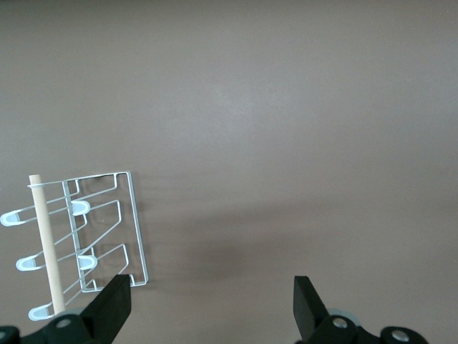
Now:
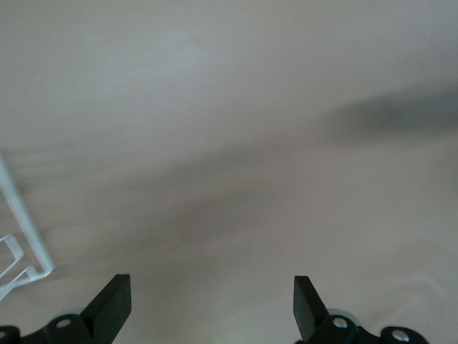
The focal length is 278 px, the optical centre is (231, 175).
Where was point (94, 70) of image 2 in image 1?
[218, 120]
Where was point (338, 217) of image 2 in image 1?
[421, 286]
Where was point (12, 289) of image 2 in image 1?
hidden
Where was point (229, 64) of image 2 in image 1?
[329, 127]
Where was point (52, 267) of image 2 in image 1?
[147, 279]
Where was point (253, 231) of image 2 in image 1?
[330, 282]
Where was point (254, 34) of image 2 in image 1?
[355, 103]
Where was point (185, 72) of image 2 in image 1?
[291, 129]
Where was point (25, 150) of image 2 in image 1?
[152, 176]
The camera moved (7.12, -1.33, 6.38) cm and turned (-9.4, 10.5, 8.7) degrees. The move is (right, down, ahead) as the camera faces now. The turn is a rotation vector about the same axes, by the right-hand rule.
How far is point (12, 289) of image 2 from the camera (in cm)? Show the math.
In image 1: hidden, so can't triangulate
Depth by eye: about 47.6 cm
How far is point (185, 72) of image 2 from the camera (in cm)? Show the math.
In image 1: (291, 129)
Lens distortion: small
Without the rotation = (291, 129) rotated by (9.4, -10.5, -8.7) degrees = (229, 77)
Disparity in x = 229 - 185 = 44 px
Pixels from centre = 229 - 231 = -2 px
Depth = (focal length * move right - pixels from centre * move ahead) / disparity = (278 * 7.12 - (-2) * 6.38) / 44 = (1979.36 - (-12.76)) / 44 = 1992.12 / 44 = 45.3 cm
